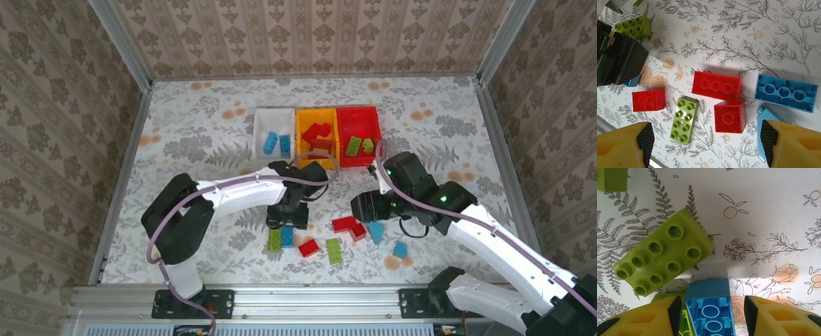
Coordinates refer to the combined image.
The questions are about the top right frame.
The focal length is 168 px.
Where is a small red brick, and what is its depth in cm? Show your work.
Position in the image: (648, 100)
Edge pixels: (632, 101), (665, 99)
Size in pixels = √((665 − 632)² + (101 − 99)²) = 33 px
Actual size ≈ 5.2 cm
Distance = focal length × actual size / size in pixels = 168 × 5.2 / 33 = 26.5 cm
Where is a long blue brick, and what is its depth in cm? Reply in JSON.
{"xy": [786, 93], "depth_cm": 19.4}
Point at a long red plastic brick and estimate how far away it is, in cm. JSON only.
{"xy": [716, 85], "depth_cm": 22.4}
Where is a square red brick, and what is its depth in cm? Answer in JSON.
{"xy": [729, 117], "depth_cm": 19.5}
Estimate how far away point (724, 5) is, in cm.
25.0
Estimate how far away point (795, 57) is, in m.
0.211
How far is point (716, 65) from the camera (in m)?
0.248
